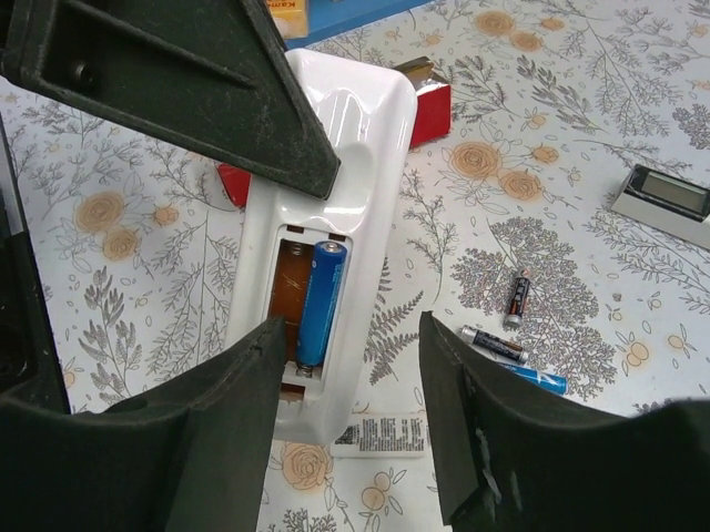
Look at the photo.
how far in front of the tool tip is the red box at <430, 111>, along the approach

0.23 metres

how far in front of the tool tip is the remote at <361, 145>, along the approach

0.03 metres

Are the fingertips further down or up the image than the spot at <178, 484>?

up

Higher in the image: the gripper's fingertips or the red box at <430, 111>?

the red box at <430, 111>

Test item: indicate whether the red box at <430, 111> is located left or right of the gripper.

right

